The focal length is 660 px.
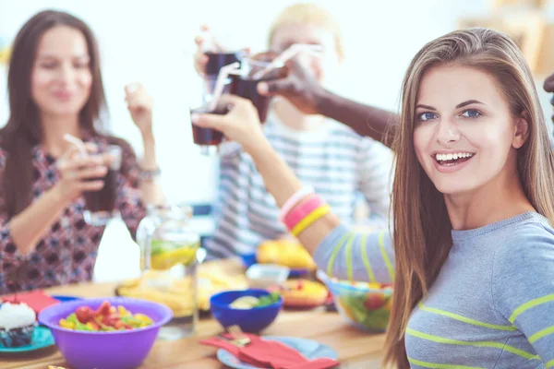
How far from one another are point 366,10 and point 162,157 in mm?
1594

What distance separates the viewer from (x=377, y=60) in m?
4.27

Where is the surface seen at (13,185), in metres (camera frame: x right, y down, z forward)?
(-0.88, 0.00, 2.22)

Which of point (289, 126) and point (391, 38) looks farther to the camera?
point (391, 38)

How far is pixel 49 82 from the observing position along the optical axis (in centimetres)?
225

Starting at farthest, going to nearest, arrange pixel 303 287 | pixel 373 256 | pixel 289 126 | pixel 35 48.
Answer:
1. pixel 289 126
2. pixel 35 48
3. pixel 303 287
4. pixel 373 256

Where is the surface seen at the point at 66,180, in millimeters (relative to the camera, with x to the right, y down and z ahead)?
(-611, -12, 1931)

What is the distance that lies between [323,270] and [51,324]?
629 millimetres

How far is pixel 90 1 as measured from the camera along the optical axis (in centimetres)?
367

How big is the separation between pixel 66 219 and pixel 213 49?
1.01 m

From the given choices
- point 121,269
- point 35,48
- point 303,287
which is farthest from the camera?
point 121,269

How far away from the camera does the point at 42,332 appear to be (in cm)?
143

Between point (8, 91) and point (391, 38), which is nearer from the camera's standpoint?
point (8, 91)

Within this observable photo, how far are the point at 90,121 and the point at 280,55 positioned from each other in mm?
986

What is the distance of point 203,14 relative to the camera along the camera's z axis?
12.8 feet

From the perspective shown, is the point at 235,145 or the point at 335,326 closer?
the point at 335,326

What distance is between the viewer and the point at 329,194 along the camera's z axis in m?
2.66

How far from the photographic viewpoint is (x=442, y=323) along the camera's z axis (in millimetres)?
1119

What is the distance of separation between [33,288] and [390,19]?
2902 mm

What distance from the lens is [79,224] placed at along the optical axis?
7.66 feet

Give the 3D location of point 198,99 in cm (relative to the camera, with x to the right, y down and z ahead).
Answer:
(-19, -21, 160)

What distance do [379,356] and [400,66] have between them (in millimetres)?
3098

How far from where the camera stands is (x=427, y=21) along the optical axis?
424cm
